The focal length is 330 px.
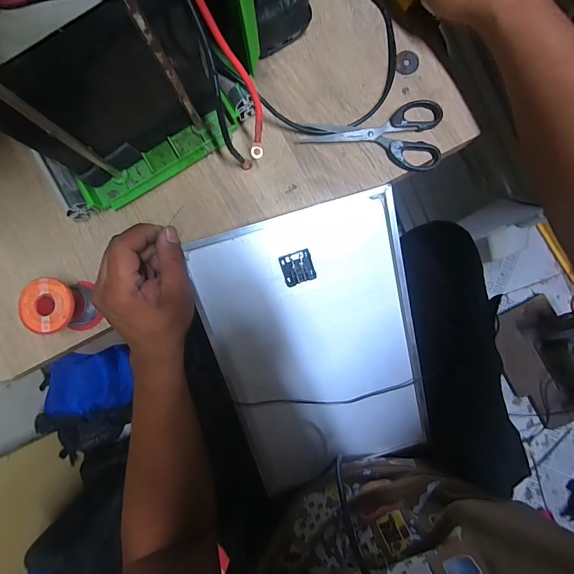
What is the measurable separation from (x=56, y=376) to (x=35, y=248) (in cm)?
72.8

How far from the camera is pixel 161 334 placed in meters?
0.312

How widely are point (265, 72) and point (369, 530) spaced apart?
0.496 m

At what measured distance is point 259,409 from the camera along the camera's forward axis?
0.412m

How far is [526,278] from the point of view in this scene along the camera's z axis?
1.043 m

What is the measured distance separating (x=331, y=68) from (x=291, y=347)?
31.6cm

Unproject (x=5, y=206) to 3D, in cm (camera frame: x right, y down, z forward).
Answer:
(-32.3, -9.2, 37.9)

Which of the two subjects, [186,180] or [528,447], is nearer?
[186,180]

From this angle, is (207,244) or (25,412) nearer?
(207,244)

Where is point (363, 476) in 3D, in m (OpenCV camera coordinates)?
(0.091, 0.225, 0.392)

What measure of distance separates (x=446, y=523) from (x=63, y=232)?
49.1 cm

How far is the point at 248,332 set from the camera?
1.260ft

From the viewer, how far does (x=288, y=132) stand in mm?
364

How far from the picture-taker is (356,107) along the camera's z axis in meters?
0.361

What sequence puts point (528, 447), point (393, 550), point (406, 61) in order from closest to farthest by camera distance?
point (393, 550) < point (406, 61) < point (528, 447)

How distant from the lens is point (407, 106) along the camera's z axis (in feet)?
1.161

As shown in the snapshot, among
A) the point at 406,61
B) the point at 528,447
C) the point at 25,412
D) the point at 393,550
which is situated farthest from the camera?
the point at 528,447

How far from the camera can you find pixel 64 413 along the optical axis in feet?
3.051

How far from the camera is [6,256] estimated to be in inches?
14.57

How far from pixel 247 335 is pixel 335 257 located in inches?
5.33

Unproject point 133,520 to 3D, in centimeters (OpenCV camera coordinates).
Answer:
(-15.7, 23.9, 33.6)

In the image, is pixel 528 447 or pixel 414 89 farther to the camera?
pixel 528 447

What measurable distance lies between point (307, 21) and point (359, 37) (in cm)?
6.1
